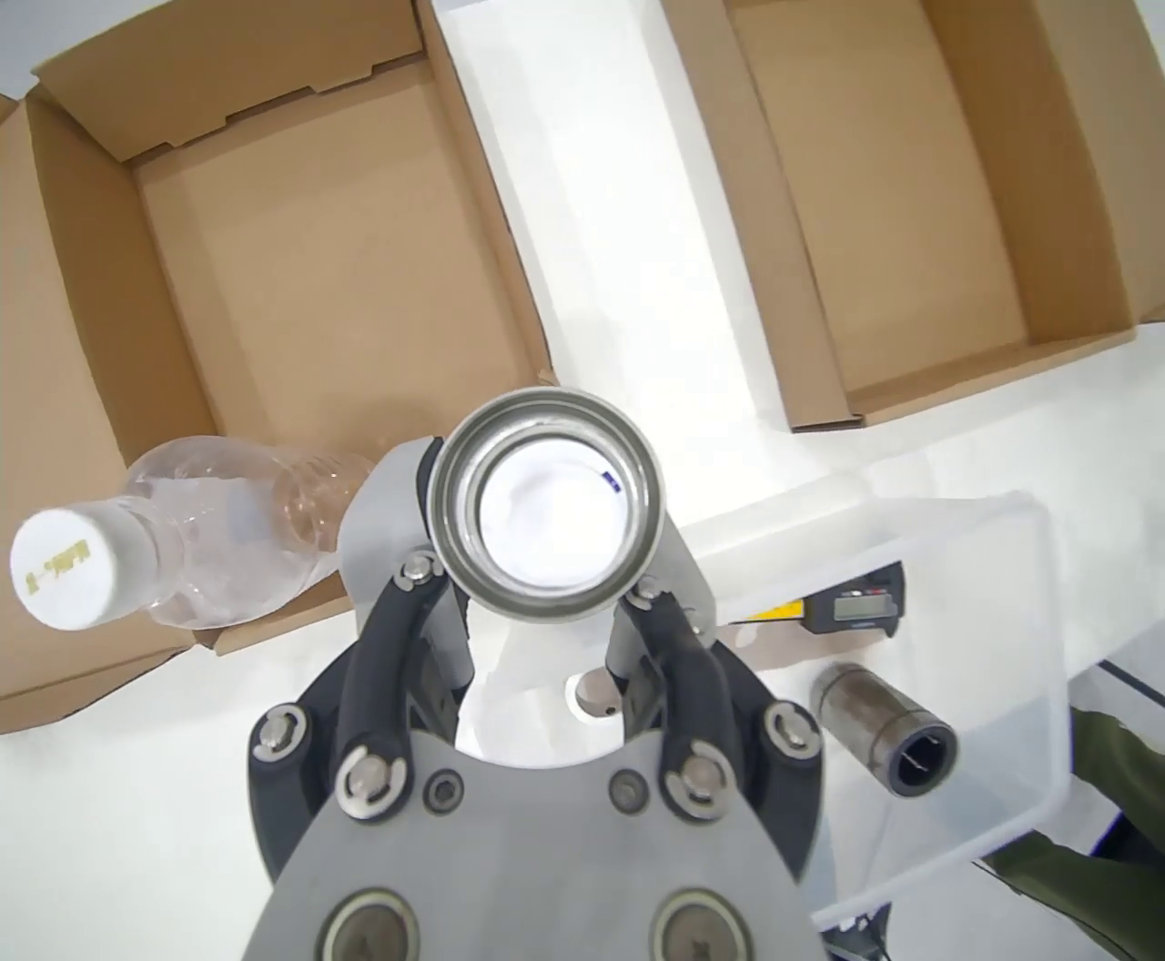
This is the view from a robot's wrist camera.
breadth of the cylinder at pixel (882, 726) - 4.8 cm
estimated depth of the cylinder at pixel (882, 726) - 24.2 cm
